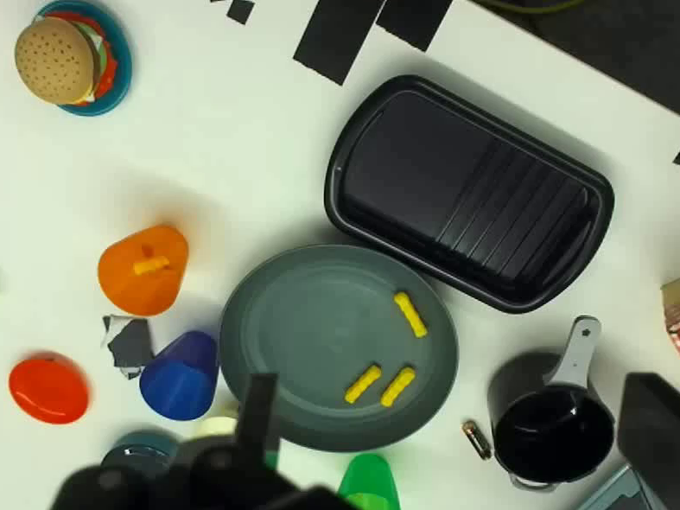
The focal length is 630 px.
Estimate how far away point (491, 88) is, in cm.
55.4
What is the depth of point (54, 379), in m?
0.747
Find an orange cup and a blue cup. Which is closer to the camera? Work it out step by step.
Orange cup: at (142, 262), depth ≈ 57.1 cm
Blue cup: at (181, 372), depth ≈ 64.0 cm
Depths: 57.1 < 64.0
Closer: orange cup
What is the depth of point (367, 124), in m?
0.561
